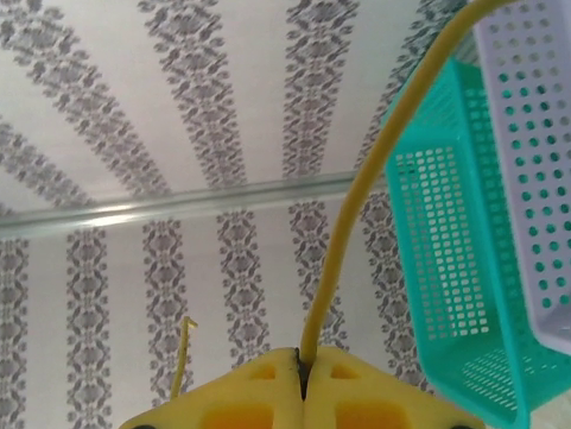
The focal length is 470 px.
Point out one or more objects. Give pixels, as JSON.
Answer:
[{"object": "yellow cable", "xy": [332, 264]}]

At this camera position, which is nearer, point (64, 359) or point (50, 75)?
point (50, 75)

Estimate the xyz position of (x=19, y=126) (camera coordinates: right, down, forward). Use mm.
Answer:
(-323, -107, 572)

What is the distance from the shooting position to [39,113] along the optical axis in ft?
1.813

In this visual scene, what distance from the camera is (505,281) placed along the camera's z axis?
378 mm

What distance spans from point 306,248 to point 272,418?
2.608ft

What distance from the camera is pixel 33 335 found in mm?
808

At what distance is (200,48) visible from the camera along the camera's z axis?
0.476 meters

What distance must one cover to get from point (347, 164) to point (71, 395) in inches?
23.85

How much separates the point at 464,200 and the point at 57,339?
2.275 feet

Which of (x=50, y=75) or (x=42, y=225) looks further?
(x=42, y=225)

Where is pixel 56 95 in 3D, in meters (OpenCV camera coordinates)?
(-0.256, -0.133, 0.523)

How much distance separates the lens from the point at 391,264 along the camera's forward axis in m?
0.859

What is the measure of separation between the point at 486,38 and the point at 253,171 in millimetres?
489

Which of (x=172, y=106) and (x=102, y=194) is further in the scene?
(x=102, y=194)

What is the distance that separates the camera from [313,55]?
514mm

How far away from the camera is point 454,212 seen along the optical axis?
0.622 m

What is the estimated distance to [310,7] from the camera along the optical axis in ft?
1.441
